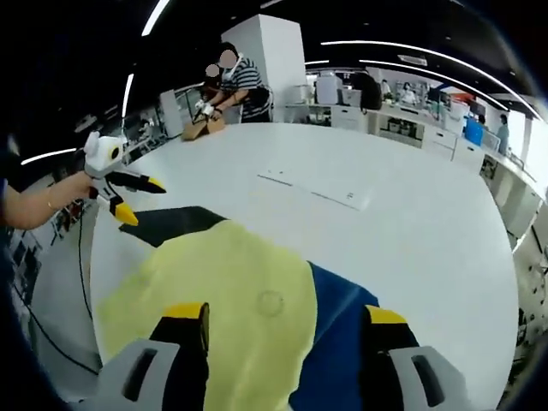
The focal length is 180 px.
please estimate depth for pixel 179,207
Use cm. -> I'd estimate 42 cm.
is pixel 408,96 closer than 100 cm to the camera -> No.
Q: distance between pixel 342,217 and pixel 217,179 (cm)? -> Approximately 38 cm.
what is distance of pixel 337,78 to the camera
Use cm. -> 168 cm.
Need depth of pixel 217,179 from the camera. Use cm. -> Looks like 51 cm.
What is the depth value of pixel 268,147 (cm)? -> About 67 cm.
